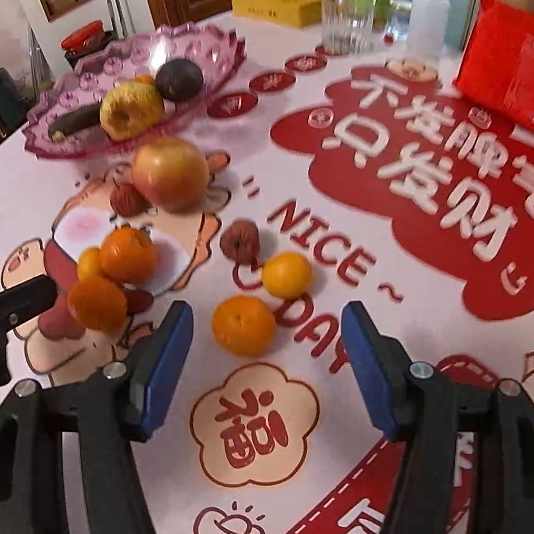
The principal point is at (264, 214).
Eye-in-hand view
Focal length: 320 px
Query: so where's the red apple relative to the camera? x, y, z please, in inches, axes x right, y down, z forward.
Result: (-2.9, -1.5, 9.3)
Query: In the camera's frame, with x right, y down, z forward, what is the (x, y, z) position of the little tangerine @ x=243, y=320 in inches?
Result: (-0.5, 2.3, 7.3)
